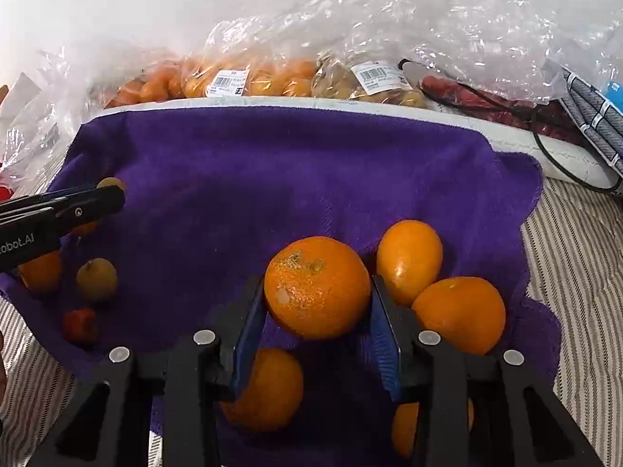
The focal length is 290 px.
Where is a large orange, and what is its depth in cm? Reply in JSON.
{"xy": [317, 287], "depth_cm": 9.5}
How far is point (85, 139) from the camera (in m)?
0.193
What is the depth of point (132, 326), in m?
0.125
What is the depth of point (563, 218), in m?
0.164
